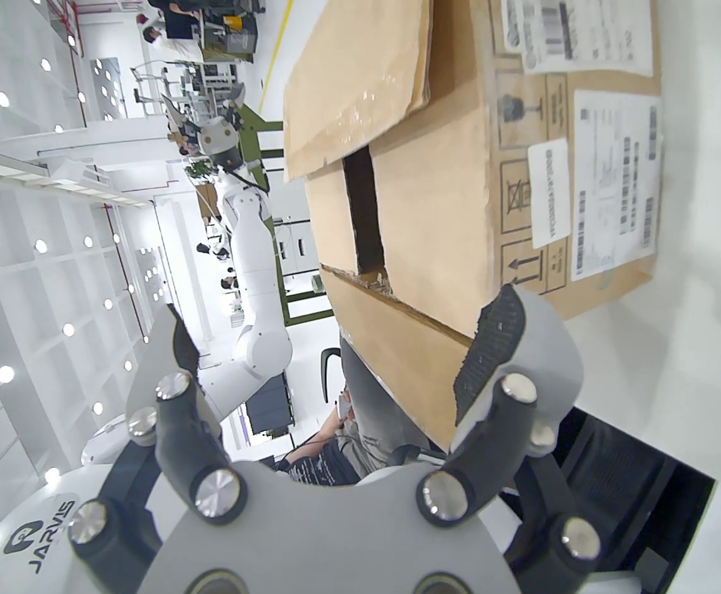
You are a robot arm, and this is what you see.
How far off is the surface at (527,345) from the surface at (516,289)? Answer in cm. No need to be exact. Best guess: 2 centimetres.
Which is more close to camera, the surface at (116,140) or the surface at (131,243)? Looks like the surface at (116,140).
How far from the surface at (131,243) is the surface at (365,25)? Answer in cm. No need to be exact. approx 824 centimetres
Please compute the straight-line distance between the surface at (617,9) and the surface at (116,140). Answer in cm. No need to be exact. Close to 659 centimetres.
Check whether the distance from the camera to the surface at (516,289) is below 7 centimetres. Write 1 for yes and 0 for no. 0
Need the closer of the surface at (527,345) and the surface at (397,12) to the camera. That's the surface at (527,345).
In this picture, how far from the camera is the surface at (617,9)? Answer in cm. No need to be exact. Somewhere near 14 centimetres.
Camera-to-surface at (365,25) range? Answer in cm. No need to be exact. Estimated at 17 centimetres.
